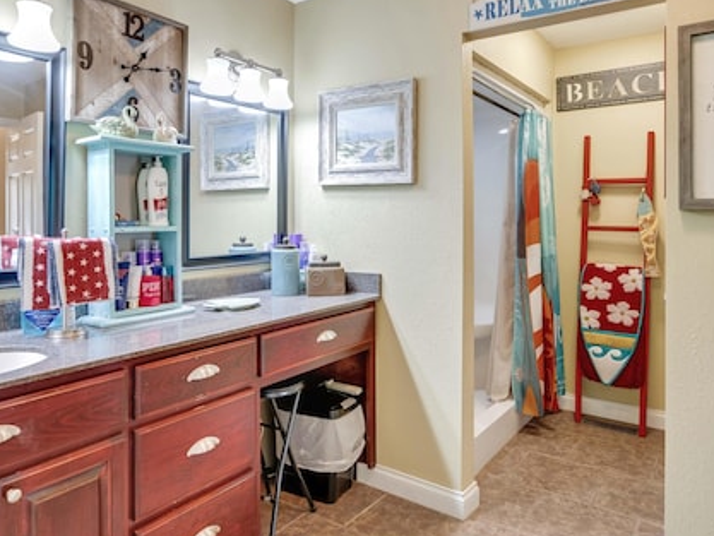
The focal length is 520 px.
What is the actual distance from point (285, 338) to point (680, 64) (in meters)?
1.64

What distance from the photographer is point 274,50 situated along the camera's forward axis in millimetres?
2581

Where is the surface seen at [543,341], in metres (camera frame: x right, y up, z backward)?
(1.16, -0.45, -3.27)

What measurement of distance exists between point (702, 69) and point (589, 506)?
1823 millimetres

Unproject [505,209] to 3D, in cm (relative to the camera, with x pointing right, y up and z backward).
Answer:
(89, 35, -312)

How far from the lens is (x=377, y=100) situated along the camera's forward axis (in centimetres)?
237

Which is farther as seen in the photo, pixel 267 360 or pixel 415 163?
pixel 415 163

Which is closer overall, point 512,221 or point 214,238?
point 214,238

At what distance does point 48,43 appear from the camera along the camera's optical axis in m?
1.66

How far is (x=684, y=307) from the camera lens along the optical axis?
1.76 m

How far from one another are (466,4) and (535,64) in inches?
45.5

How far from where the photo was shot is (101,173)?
5.99 feet

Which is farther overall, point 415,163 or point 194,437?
point 415,163

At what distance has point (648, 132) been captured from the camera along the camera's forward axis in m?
3.07

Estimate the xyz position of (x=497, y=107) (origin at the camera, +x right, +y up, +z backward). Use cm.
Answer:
(84, 96, -306)

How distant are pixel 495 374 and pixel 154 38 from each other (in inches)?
98.7

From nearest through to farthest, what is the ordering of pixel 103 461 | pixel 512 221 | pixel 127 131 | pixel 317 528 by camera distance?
pixel 103 461 → pixel 127 131 → pixel 317 528 → pixel 512 221

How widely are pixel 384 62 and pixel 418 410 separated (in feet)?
5.24

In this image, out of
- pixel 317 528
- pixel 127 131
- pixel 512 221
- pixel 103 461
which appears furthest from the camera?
pixel 512 221

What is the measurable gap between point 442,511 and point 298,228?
149cm

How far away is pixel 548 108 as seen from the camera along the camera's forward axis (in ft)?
11.1

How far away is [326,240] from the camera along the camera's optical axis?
2626 mm

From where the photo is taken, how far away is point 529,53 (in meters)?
3.01
